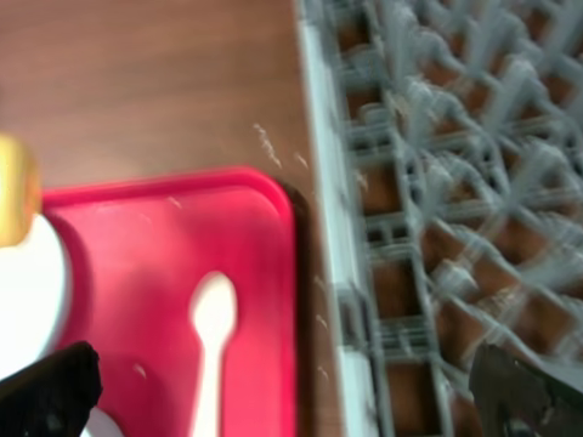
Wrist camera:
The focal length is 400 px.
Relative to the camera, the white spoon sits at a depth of 12 in.
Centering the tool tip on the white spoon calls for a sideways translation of 2 in to the left.
